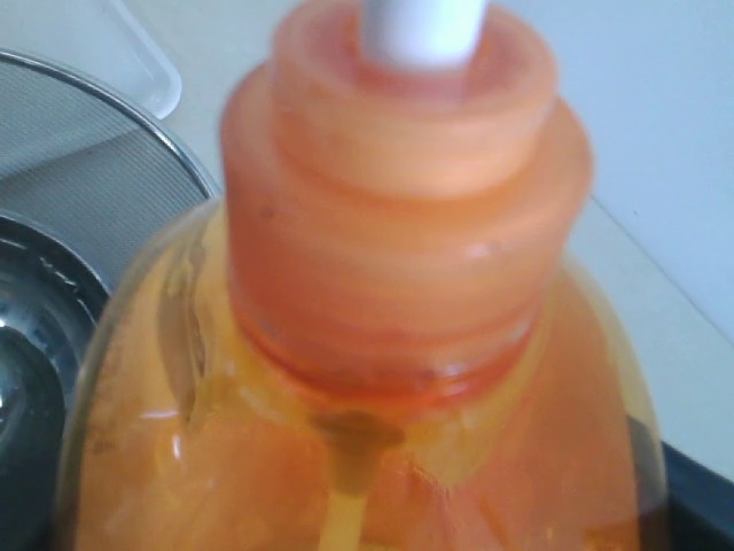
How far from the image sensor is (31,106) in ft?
0.777

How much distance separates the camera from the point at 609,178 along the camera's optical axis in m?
0.413

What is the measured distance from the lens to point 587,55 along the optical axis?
15.09 inches

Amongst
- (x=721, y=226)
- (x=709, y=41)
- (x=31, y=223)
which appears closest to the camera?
(x=31, y=223)

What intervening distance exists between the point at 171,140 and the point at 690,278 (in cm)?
35.8

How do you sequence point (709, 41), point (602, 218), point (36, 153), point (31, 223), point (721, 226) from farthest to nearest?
point (602, 218), point (721, 226), point (709, 41), point (36, 153), point (31, 223)

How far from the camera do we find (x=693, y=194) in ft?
1.227

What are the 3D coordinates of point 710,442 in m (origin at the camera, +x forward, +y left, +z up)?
(0.356, -0.215, -0.119)

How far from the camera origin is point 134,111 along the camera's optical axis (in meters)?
0.239

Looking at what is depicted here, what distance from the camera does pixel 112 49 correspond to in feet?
1.134

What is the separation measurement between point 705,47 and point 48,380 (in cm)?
37.8

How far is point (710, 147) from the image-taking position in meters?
0.353

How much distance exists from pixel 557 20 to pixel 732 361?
0.870 ft

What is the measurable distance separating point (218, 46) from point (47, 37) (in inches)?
3.92

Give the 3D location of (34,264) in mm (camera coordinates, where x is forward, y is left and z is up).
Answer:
(214, 124, -5)

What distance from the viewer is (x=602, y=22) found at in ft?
1.202

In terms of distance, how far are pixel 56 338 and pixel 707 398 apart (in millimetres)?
380

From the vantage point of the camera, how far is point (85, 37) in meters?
0.343

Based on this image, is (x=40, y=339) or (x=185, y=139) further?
(x=185, y=139)

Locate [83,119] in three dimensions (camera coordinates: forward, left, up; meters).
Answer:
(0.242, 0.120, 0.056)

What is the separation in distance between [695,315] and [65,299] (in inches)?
15.75

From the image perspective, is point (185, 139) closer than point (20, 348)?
No

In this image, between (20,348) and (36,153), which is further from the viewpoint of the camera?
(36,153)
